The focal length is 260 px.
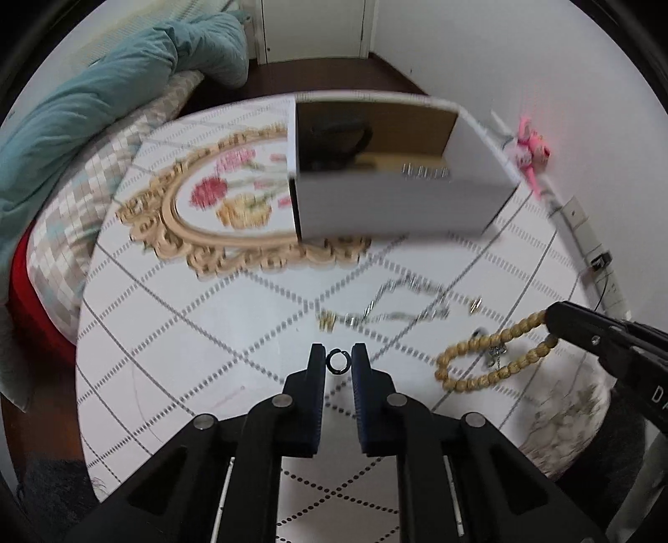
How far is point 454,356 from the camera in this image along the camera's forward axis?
0.171 m

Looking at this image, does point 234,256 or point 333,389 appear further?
point 234,256

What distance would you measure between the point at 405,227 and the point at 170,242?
212 mm

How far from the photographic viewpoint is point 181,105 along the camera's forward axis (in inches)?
17.11

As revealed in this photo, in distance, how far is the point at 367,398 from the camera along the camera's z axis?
80 millimetres

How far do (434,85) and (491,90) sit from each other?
0.471m

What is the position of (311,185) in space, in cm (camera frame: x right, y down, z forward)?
(-1.5, -6.1, 15.1)

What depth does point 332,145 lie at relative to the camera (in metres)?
0.221

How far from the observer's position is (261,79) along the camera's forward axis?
50.02 inches

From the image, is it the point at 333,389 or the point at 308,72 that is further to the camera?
the point at 308,72

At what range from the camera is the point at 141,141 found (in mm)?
299

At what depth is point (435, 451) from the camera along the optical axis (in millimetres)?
51

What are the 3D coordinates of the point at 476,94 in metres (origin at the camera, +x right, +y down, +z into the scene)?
(0.597, -0.810, 0.743)

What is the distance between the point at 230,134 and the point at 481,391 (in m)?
0.390

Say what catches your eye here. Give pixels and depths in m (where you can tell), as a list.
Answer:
- small black ring (337, 361)
- teal blanket (104, 100)
- silver chain bracelet (401, 307)
- gold floral medallion (217, 209): 0.219 m
- gold charm (327, 320): 0.180 m
- round table (167, 334): 0.167 m

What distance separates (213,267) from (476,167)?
0.261 meters

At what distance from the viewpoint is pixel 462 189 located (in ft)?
0.527

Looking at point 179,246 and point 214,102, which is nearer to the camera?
point 179,246
